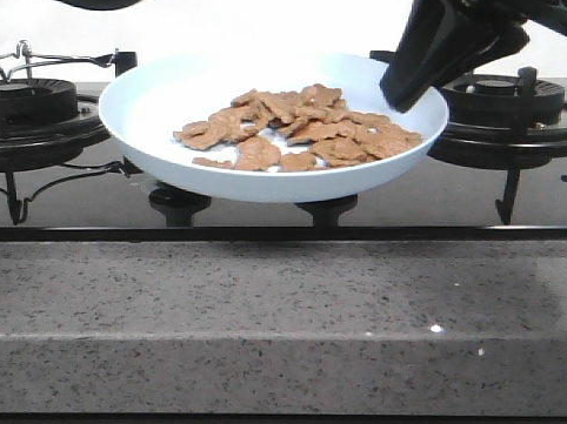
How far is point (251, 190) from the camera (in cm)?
24.4
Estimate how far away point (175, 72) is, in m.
0.37
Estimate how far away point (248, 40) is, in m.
0.77
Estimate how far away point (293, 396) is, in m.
0.24
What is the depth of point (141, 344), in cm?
23.4
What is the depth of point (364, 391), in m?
0.24
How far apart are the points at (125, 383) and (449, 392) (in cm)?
13.5
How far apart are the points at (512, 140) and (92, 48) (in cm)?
55.4
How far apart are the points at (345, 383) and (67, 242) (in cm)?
16.4
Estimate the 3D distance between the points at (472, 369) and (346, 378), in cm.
5.1
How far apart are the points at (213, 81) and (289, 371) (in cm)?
22.2
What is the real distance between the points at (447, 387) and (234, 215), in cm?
63.9
